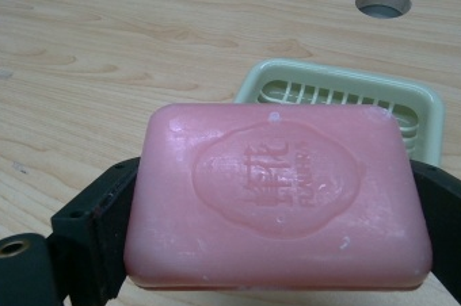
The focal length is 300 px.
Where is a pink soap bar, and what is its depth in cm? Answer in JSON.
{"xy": [277, 205], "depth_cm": 7.1}
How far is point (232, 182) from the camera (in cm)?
7.4
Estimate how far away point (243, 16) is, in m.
0.289
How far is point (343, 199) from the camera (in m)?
0.071
